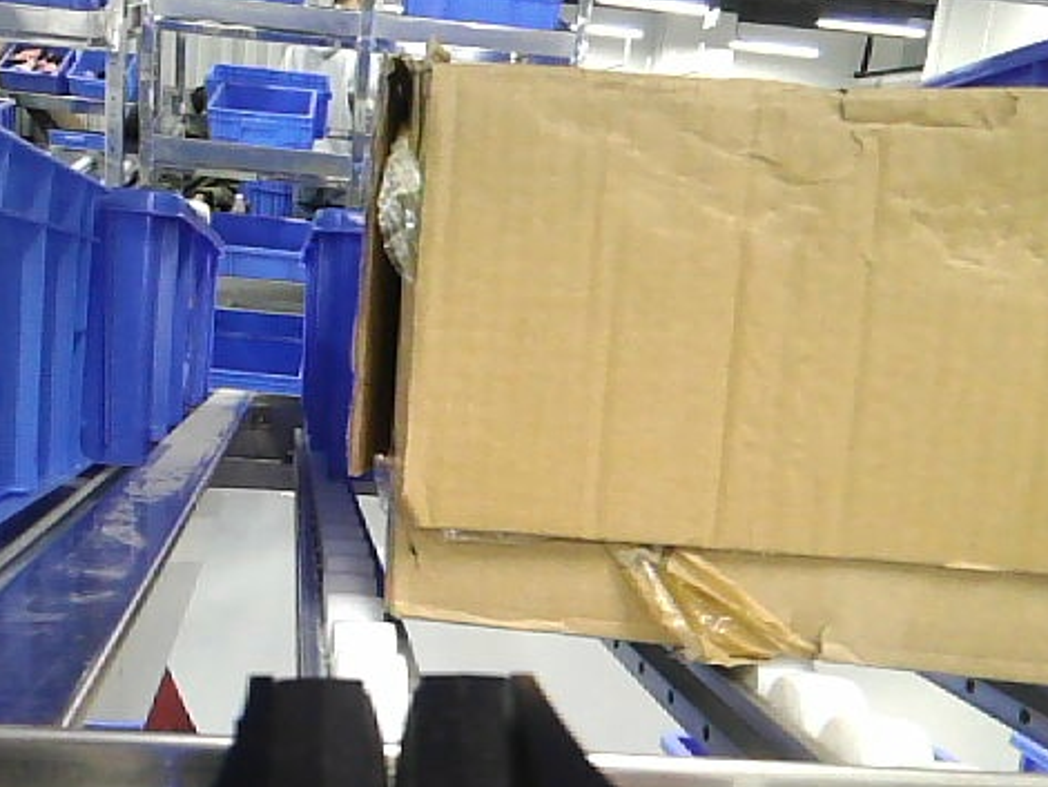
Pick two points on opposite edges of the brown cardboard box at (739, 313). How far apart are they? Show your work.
True size: about 18.9 cm
Opposite edges: (723, 659), (750, 84)
Apparent size = sqrt((750 - 723)^2 + (659 - 84)^2) = 576 px
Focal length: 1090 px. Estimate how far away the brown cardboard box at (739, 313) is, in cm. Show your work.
Distance = focal length * true size / apparent size = 1090 * 18.9 / 576 = 35.8 cm
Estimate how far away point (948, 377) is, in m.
0.361
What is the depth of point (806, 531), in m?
0.367
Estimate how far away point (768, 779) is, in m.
0.236
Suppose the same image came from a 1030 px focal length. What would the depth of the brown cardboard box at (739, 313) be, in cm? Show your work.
Distance = focal length * true size / apparent size = 1030 * 18.9 / 576 = 33.8 cm
